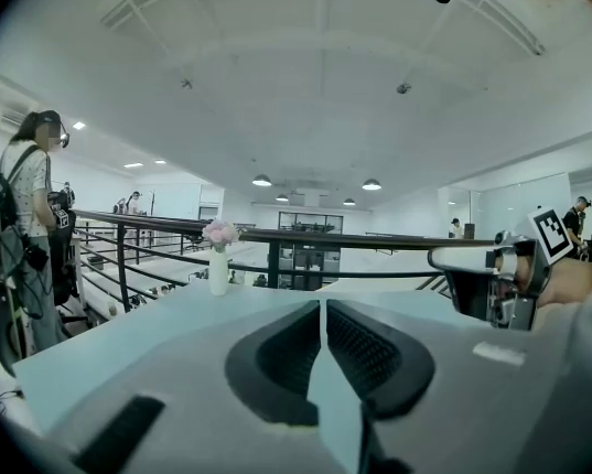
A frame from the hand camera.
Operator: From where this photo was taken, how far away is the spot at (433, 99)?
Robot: About 183 centimetres
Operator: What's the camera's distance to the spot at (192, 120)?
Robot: About 285 centimetres
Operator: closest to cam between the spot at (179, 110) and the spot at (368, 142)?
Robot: The spot at (179, 110)
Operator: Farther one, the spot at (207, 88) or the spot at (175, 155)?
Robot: The spot at (175, 155)
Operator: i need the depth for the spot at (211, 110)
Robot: About 299 centimetres
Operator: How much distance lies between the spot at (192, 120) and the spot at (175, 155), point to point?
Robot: About 82 centimetres
